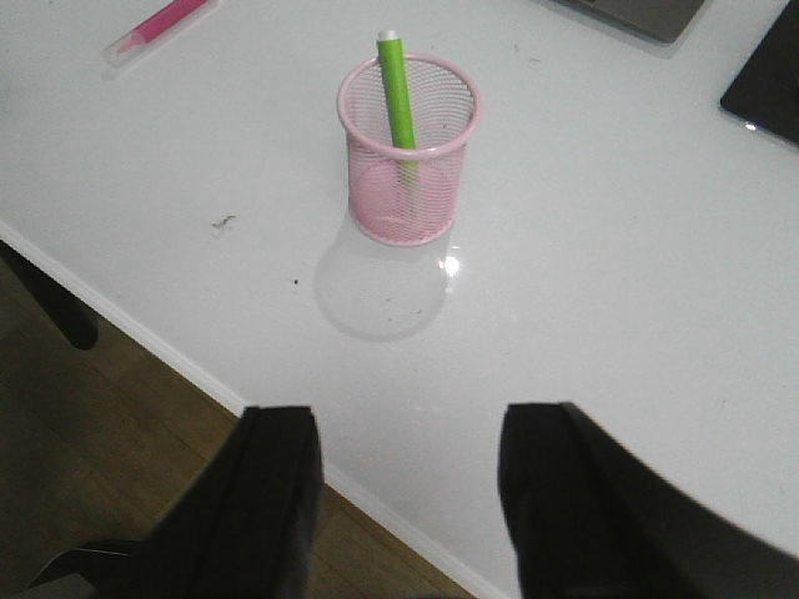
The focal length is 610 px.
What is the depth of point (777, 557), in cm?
7.0
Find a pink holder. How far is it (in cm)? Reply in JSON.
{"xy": [403, 190], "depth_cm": 38.9}
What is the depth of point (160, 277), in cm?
42.4
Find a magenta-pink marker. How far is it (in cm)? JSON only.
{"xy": [134, 43], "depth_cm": 53.7}
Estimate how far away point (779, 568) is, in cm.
6.8
